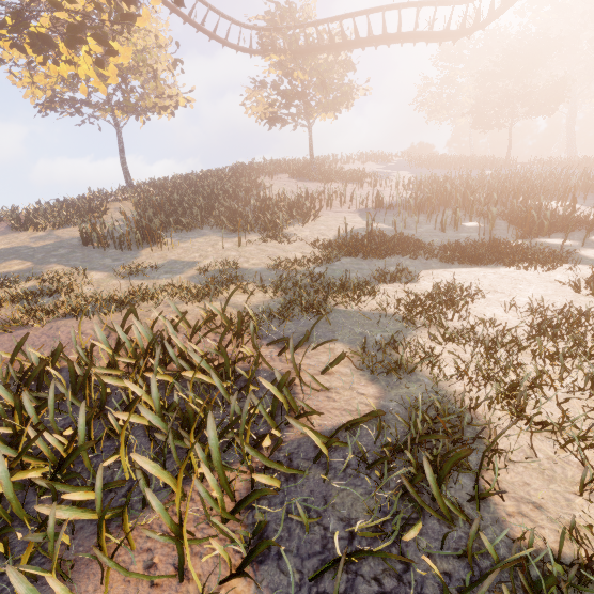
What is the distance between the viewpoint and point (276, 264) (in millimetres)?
10578

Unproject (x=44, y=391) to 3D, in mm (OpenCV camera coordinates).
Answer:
(-3729, 1394, 4845)

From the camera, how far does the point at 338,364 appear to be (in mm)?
5444

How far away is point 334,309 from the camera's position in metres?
7.69

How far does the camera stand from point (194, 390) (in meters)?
4.83

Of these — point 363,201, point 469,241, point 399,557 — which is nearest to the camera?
point 399,557

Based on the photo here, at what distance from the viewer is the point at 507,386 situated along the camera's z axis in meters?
4.47

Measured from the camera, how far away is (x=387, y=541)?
2.72 metres

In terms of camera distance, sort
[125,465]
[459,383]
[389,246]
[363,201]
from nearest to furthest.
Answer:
[125,465] → [459,383] → [389,246] → [363,201]

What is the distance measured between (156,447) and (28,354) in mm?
2723

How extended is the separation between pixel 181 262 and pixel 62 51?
9.76 metres

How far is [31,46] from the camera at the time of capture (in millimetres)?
12354

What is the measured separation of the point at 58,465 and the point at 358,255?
10136 mm

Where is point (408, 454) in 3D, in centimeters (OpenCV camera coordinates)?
(106, 151, 327)

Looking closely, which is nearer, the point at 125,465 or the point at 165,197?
the point at 125,465

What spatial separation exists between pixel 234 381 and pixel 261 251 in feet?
28.6

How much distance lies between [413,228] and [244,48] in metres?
20.0

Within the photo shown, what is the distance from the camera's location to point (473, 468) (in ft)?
11.2

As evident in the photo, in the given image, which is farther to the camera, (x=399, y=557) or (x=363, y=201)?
(x=363, y=201)

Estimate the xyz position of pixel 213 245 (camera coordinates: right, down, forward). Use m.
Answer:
(-3.51, -2.14, 14.16)

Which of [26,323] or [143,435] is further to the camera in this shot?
[26,323]

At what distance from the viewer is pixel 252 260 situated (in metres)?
11.9

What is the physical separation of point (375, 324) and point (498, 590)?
475 centimetres
